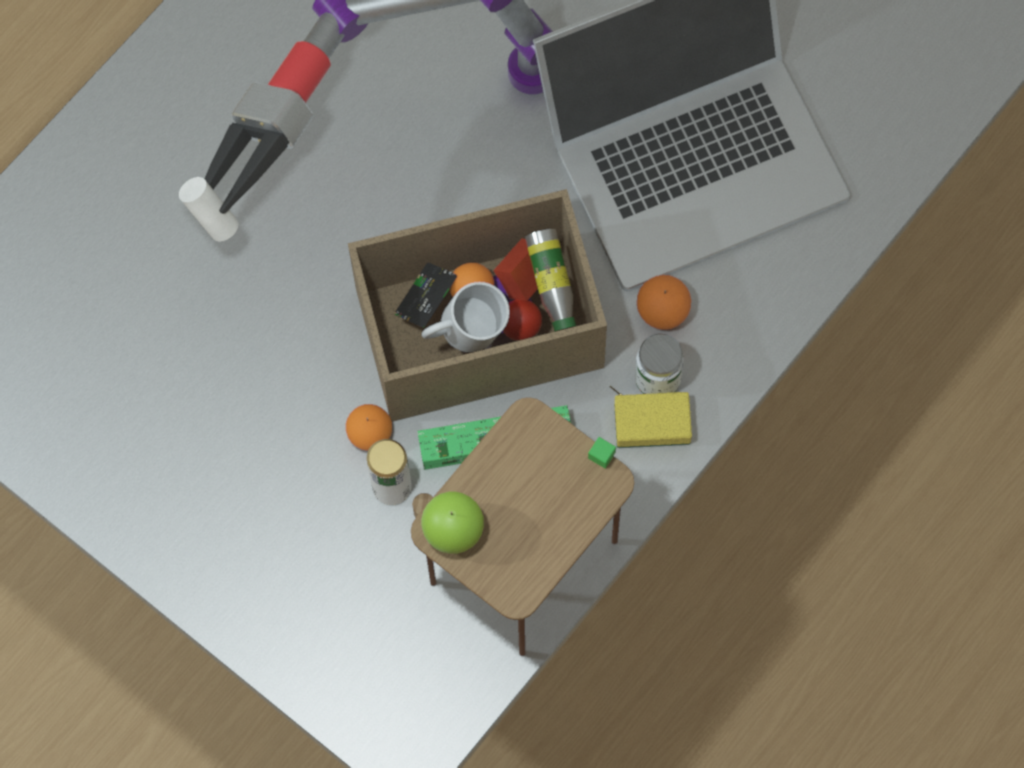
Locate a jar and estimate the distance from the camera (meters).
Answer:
(659, 365), 3.722 meters

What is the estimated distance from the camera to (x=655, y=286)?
3.80m

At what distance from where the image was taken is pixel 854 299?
4639mm

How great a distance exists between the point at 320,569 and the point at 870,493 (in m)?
1.15

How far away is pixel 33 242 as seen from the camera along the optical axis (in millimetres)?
3898

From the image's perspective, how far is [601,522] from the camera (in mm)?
3485

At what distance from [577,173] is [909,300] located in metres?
0.93

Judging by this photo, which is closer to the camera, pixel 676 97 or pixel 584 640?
pixel 676 97

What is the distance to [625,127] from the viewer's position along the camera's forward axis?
3931mm

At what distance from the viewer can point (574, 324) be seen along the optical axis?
12.211 ft

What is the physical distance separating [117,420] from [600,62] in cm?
81.7

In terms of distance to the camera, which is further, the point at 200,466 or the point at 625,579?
the point at 625,579

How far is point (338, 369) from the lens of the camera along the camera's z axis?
150.90 inches

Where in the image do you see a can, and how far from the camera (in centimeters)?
(389,471), 364.5 centimeters

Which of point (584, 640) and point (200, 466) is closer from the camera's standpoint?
point (200, 466)

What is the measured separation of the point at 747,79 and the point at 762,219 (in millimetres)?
213

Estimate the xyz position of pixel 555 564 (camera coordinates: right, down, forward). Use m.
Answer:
(0.054, 0.223, 3.468)

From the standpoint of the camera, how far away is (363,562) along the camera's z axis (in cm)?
374.5

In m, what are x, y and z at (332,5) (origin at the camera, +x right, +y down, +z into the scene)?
(-0.235, -0.495, 3.674)
